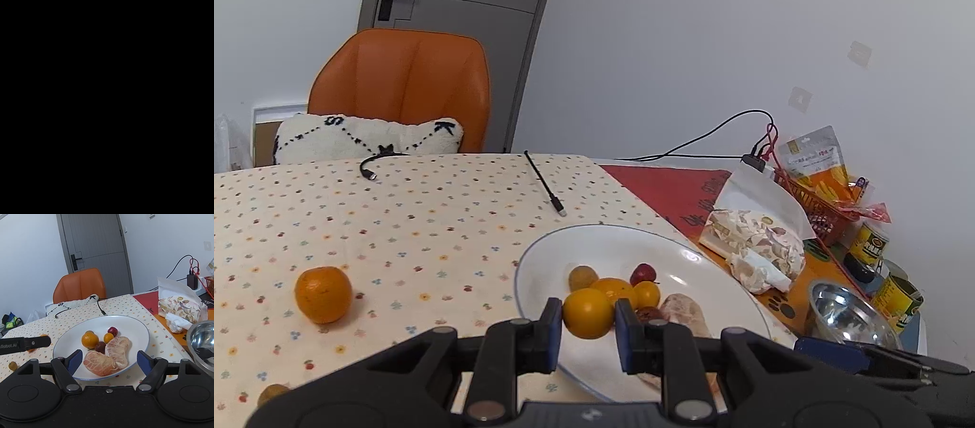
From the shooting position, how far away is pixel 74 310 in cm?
56.0

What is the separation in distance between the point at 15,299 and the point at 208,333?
2.181 m

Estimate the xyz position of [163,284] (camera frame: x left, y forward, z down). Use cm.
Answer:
(-15.5, 30.4, -10.0)

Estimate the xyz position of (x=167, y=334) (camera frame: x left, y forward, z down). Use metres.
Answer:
(-0.143, 0.265, 0.032)

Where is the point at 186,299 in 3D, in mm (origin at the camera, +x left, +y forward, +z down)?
(-207, 270, -57)

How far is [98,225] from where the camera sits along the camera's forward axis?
1.353m

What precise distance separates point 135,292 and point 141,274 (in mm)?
392

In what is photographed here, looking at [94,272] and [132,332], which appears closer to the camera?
[132,332]

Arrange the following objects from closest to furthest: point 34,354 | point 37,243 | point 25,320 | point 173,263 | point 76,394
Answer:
1. point 76,394
2. point 34,354
3. point 173,263
4. point 37,243
5. point 25,320

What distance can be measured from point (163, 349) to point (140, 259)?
1.353 metres

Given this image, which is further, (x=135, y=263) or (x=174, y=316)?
(x=135, y=263)

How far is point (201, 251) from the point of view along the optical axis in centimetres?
47.0

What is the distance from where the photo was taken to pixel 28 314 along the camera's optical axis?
5.555 ft

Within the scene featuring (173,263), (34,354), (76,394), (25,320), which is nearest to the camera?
(76,394)

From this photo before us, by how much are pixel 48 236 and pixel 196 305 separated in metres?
1.886

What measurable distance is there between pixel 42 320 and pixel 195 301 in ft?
2.006

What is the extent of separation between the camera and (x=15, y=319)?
1546mm

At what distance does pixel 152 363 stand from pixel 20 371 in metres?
0.101

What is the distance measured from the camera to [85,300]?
2.923ft

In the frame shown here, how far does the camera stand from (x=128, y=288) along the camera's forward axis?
1.859m

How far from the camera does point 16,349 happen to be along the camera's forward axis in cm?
11.1

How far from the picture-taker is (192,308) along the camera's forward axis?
0.245 m

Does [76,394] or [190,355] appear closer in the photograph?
[76,394]
